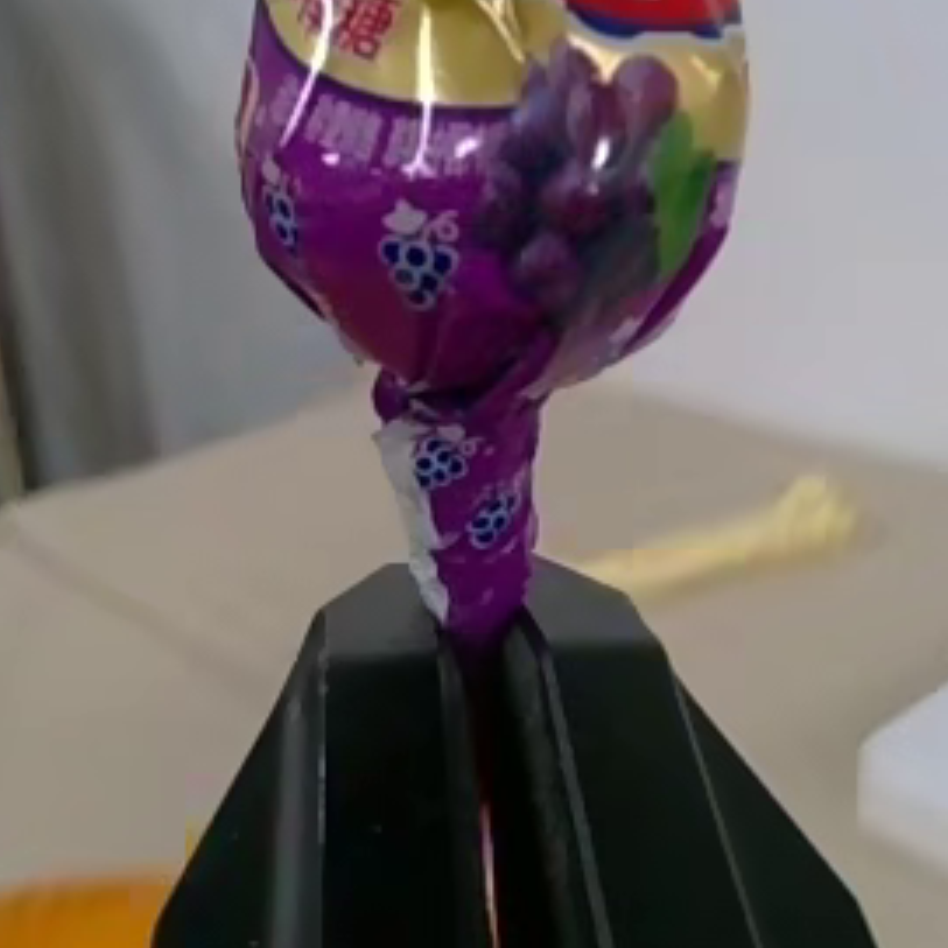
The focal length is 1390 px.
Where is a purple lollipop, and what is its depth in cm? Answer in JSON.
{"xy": [498, 127], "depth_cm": 6.9}
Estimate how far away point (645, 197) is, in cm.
7.1
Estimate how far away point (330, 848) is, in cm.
6.5
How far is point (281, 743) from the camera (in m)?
0.072
